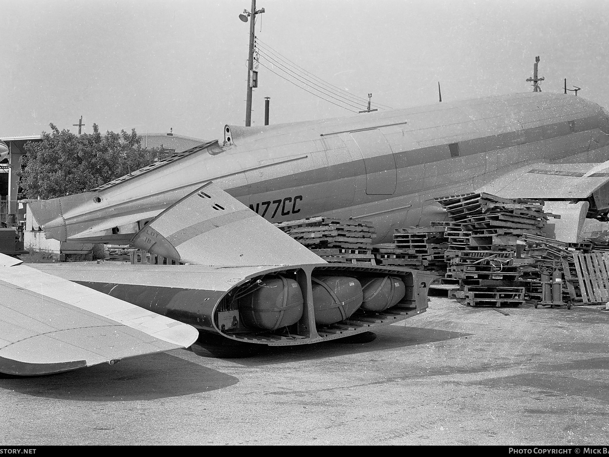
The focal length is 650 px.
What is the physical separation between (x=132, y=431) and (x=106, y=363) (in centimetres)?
128

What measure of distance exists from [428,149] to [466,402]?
14.3 metres

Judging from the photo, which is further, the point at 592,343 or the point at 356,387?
the point at 592,343

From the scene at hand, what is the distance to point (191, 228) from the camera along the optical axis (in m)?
12.4

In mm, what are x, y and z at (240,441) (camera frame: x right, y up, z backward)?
(-515, -1711, -5234)

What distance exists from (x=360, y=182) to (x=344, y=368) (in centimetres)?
1025

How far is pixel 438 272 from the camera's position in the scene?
63.4 ft

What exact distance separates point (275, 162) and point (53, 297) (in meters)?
9.32

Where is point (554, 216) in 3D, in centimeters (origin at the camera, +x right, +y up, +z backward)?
(761, 35, -1982)

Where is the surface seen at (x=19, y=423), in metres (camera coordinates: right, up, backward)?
(-2.43, -1.66, -5.56)

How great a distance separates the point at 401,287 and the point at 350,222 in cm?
555

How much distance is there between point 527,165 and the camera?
22.8 metres

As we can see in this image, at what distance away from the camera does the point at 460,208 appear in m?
18.4

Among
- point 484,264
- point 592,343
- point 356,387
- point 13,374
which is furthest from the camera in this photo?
point 484,264

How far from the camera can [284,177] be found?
1709 cm

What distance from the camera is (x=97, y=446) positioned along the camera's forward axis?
496 centimetres

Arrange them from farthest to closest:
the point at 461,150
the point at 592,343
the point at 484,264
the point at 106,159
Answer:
the point at 106,159, the point at 461,150, the point at 484,264, the point at 592,343

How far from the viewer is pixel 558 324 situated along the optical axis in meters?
13.5

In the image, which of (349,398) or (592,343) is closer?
(349,398)

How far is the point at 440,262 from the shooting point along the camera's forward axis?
1925 centimetres

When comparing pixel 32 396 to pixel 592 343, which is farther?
pixel 592 343

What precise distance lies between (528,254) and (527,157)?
620 cm

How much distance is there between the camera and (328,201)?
1792 centimetres
